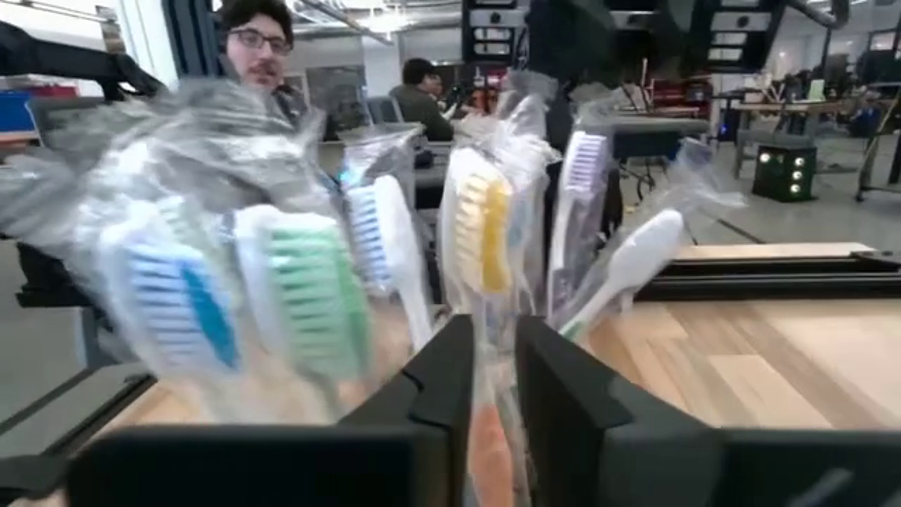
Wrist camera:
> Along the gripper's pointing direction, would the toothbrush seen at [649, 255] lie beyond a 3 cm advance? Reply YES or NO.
YES
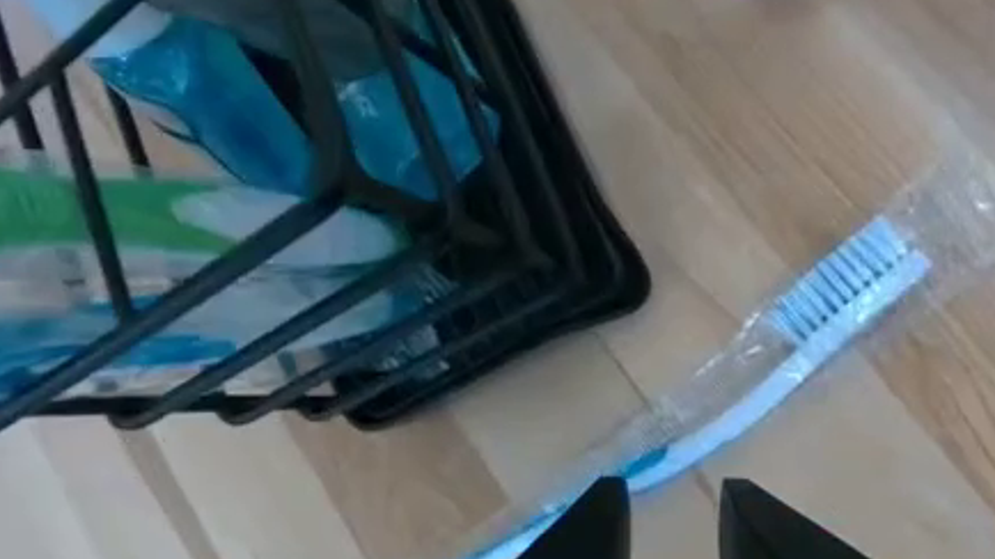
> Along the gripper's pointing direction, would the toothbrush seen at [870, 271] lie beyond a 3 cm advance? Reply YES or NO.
YES
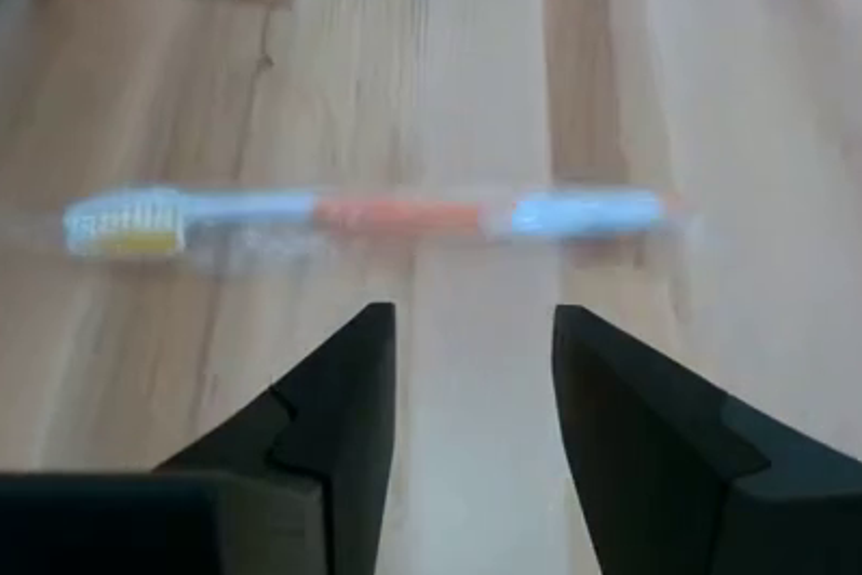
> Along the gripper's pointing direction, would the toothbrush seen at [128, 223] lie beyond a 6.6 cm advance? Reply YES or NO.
YES
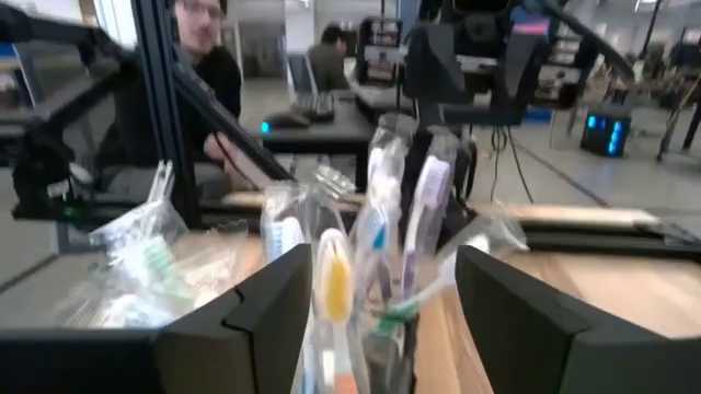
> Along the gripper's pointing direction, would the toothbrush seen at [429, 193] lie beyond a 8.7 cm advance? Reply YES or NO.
YES
